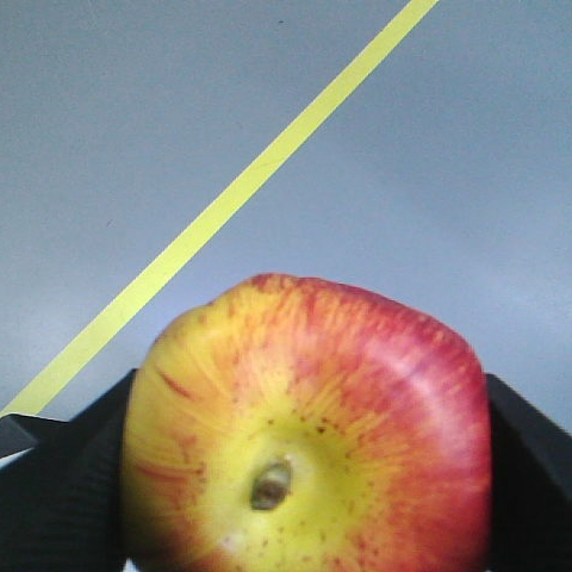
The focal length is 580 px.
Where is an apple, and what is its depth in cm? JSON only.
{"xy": [308, 422], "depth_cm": 9.2}
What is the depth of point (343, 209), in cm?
127.0
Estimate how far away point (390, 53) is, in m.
1.46
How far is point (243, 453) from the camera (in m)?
0.09
